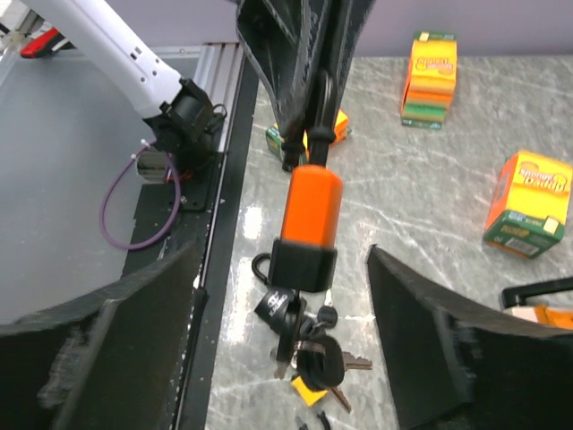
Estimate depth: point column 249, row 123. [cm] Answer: 64.1
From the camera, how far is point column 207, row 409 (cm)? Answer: 43.3
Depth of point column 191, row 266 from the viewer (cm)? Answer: 14.1
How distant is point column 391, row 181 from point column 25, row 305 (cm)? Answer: 57.7
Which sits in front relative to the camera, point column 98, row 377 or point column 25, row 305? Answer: point column 98, row 377
